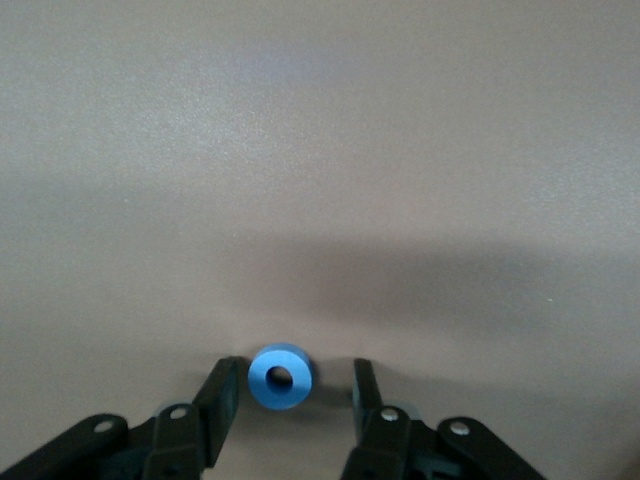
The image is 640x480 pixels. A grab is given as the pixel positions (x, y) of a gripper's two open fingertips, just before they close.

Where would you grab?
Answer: [[226, 353], [338, 391]]

